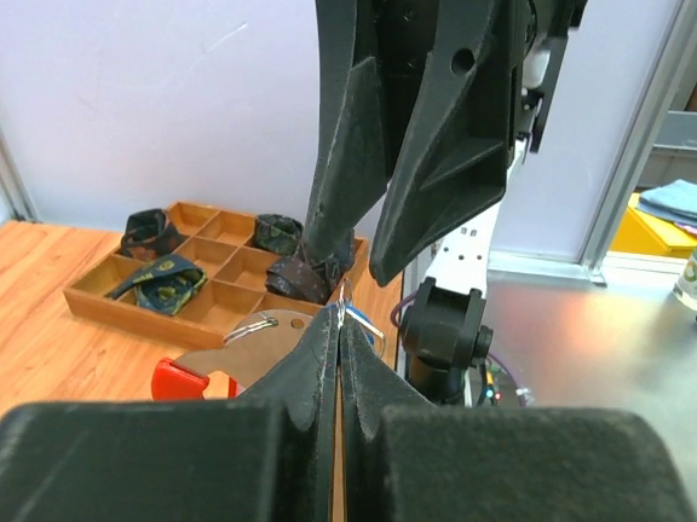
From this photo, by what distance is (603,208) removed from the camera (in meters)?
0.719

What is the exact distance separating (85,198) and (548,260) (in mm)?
824

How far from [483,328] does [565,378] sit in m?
0.191

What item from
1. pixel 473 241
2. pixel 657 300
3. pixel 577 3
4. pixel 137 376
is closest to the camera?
pixel 577 3

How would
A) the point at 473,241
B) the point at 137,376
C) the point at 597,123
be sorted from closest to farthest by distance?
1. the point at 473,241
2. the point at 137,376
3. the point at 597,123

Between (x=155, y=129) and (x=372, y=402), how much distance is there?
0.783m

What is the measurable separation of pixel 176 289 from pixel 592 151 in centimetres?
61.3

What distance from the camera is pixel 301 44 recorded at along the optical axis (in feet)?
2.140

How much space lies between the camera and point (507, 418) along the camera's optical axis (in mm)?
34

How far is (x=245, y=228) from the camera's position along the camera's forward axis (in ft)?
2.574

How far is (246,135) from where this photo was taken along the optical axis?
74.1 cm

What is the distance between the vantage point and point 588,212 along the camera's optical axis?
0.737 metres

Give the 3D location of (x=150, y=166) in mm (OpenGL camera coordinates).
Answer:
(-336, 161, -796)

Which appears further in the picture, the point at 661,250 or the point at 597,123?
the point at 661,250

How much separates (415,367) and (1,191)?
81.1 cm

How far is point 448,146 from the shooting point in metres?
0.179

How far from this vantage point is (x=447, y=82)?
0.161 metres

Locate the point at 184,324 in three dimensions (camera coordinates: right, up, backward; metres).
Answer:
(-0.199, -0.077, -0.569)

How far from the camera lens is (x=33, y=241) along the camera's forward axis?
786 millimetres

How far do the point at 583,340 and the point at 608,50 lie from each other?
14.95 inches

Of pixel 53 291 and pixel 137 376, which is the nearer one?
pixel 137 376

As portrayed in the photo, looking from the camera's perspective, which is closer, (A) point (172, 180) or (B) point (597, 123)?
(B) point (597, 123)

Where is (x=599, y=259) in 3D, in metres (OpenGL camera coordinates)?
(0.406, 0.003, -0.766)
